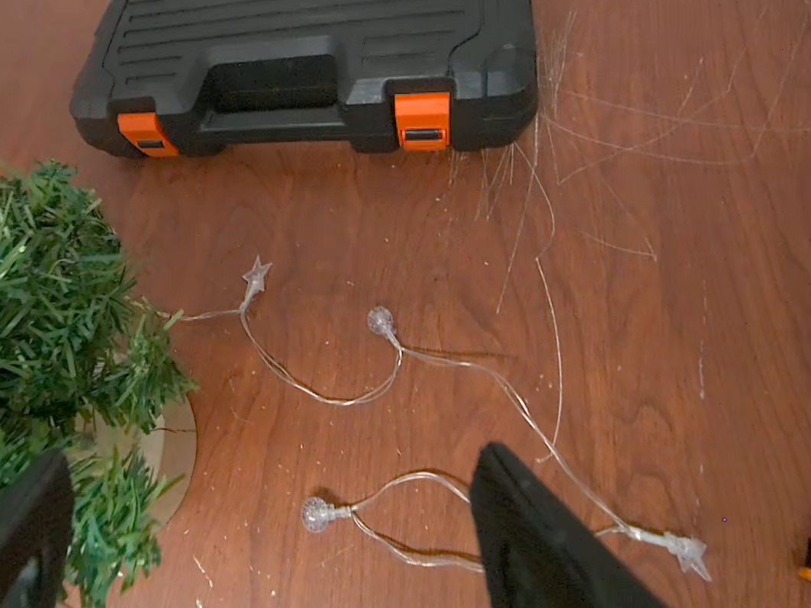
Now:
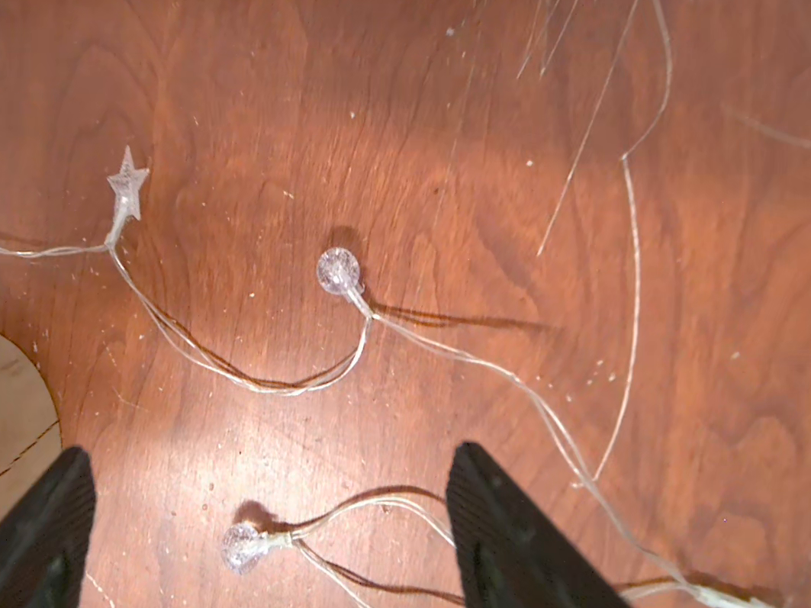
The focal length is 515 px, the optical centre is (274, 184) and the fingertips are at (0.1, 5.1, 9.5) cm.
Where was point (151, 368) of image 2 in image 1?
[258, 393]
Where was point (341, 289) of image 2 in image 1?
[382, 329]
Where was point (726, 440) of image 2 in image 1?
[626, 423]
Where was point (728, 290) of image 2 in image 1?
[607, 329]
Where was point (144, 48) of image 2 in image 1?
[270, 207]
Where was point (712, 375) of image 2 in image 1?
[609, 381]
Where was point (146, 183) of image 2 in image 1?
[267, 273]
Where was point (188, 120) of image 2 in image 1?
[293, 244]
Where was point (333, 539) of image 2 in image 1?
[380, 511]
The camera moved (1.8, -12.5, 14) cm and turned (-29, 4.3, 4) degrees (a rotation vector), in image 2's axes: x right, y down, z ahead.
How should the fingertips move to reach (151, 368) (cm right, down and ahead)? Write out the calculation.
Match in image 1: (258, 393)
Lens distortion: small
With the camera's turn undone = (258, 393) rotated by (29, -4.3, -4) degrees = (226, 124)
Shift in y = 124 - 368 = -244 px
Pixels from centre = 124 - 184 = -60 px
Depth = (focal length * move down - pixels from centre * move ahead) / shift = (515 * (-12.5) - (-60) * 14) / (-244) = (-6437.5 - (-840)) / (-244) = -5597.5 / (-244) = 22.9 cm
Right of the camera ≈ -5.5 cm
Down from the camera ≈ 7.6 cm
Offset = (right, down, depth) - fingertips = (-5.5, 7.6, 22.9) - (0.1, 5.1, 9.5) = (-5.6, 2.5, 13.4) cm
Would closing now pinch that exact spot? no
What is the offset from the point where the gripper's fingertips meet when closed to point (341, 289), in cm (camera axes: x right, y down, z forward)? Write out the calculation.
Match in image 1: (382, 329)
Lens distortion: small
With the camera's turn undone = (382, 329) rotated by (29, -4.3, -4) degrees = (341, 56)
Shift in y = 56 - 289 = -233 px
Pixels from centre = 56 - 184 = -128 px
Depth = (focal length * move down - pixels from centre * move ahead) / shift = (515 * (-12.5) - (-128) * 14) / (-233) = (-6437.5 - (-1792)) / (-233) = -4645.5 / (-233) = 19.9 cm
Right of the camera ≈ 2.6 cm
Down from the camera ≈ 3.8 cm
Offset = (right, down, depth) - fingertips = (2.6, 3.8, 19.9) - (0.1, 5.1, 9.5) = (2.5, -1.3, 10.4) cm
Would closing now pinch that exact spot? no
